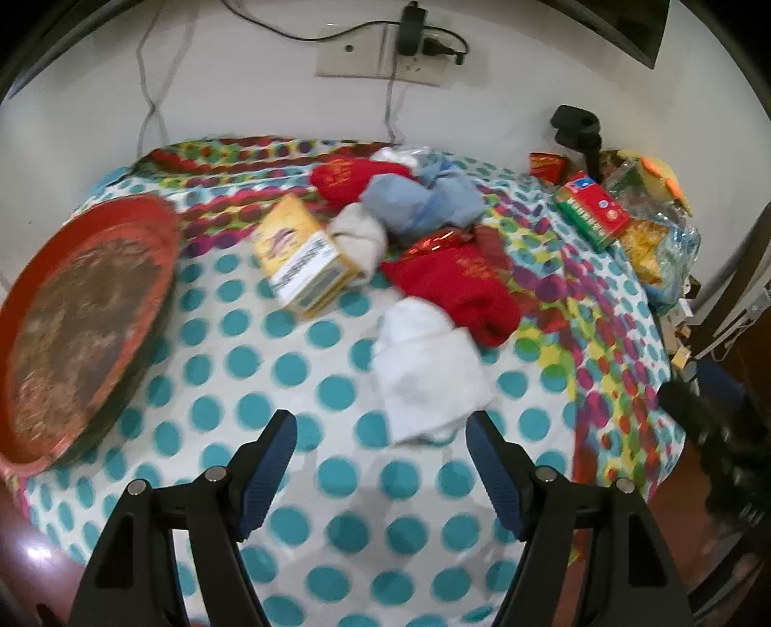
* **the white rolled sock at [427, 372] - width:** 6.4 centimeters
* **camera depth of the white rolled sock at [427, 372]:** 15.9 centimeters
